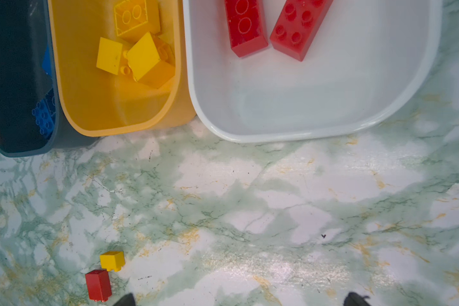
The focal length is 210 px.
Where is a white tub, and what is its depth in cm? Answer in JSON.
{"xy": [313, 105], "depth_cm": 20.0}
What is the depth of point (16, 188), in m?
0.414
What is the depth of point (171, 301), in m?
0.293
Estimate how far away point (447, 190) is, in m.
0.172
